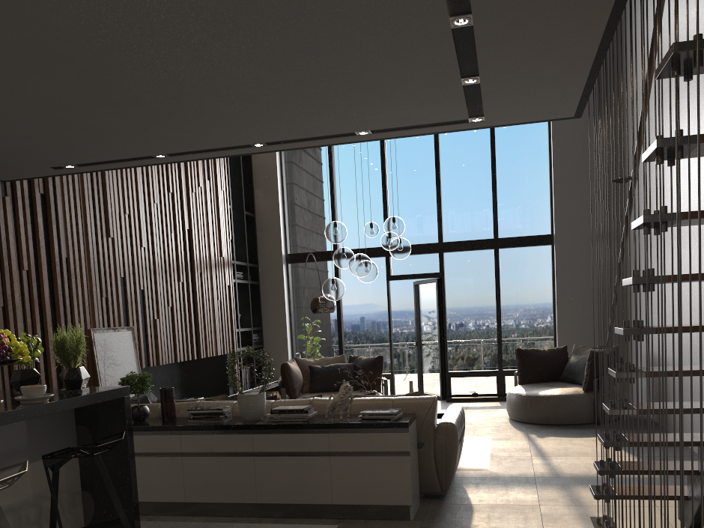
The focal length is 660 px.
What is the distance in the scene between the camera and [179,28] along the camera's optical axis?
284cm

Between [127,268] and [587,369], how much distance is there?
5.33 meters

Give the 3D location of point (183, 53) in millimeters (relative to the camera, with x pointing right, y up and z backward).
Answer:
(-744, 918, -3096)

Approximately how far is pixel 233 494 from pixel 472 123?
10.1 ft

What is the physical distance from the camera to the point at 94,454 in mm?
2729

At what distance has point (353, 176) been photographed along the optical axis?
36.0 feet

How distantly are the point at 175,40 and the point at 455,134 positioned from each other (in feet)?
26.6

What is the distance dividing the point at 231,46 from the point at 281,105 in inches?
32.7

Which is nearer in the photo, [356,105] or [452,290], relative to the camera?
[356,105]

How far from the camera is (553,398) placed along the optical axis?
25.2 feet

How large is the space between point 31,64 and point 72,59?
20cm

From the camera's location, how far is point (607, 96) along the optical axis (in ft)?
11.8

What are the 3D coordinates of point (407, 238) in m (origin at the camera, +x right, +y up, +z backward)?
(0.90, 0.40, -10.71)

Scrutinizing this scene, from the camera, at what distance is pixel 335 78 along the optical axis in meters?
3.49

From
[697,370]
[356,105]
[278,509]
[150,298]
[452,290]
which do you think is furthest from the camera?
[452,290]

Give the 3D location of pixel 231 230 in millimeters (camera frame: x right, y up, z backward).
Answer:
(-1814, 490, -10060)

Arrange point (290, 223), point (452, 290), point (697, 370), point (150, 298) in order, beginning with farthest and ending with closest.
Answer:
point (290, 223) → point (452, 290) → point (150, 298) → point (697, 370)

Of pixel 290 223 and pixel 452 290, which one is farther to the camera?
pixel 290 223

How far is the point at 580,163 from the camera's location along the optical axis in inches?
391

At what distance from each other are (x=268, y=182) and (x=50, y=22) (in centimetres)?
830

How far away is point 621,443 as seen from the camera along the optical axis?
138 inches

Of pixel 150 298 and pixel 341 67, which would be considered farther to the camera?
pixel 150 298

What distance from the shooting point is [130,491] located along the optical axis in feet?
10.6
